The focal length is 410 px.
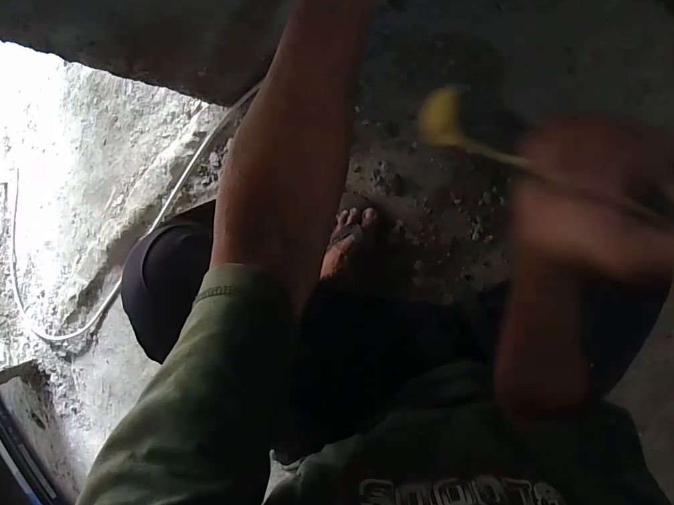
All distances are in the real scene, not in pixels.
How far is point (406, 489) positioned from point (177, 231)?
0.900ft

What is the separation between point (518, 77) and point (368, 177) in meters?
0.340

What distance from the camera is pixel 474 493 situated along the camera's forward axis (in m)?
0.218

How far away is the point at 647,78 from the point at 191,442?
0.875 meters

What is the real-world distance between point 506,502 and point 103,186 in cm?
106.0

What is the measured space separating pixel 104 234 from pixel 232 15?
64.9 cm

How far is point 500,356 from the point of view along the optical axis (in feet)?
1.053

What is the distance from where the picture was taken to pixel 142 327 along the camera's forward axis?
1.090 ft

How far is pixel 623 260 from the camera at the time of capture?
0.163m

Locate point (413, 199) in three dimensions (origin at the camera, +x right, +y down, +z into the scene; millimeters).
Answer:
(139, -97, 739)

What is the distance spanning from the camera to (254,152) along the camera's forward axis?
258 millimetres

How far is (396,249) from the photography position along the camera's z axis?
75.0cm

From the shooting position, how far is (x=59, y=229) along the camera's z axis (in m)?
0.986

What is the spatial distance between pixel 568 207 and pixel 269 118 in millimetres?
188

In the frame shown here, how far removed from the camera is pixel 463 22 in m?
0.673

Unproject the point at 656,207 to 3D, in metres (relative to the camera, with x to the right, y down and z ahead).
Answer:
(0.148, -0.023, 0.149)

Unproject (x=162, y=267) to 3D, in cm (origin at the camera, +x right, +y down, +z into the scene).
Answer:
(-14.6, 1.1, 32.3)

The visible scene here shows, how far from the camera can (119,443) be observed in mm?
174
